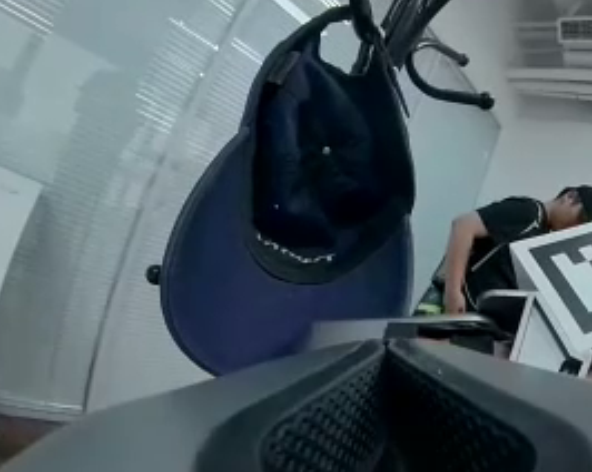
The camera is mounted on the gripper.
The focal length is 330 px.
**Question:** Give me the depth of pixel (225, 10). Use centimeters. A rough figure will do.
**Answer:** 105 cm.

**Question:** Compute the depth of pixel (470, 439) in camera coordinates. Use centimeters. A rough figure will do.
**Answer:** 7 cm.

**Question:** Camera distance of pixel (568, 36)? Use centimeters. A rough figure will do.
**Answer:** 140 cm.

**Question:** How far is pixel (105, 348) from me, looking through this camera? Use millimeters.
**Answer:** 1199 mm.

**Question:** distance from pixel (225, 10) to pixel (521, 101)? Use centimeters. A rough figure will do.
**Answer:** 243 cm.

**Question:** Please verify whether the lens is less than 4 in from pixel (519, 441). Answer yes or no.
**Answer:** Yes.

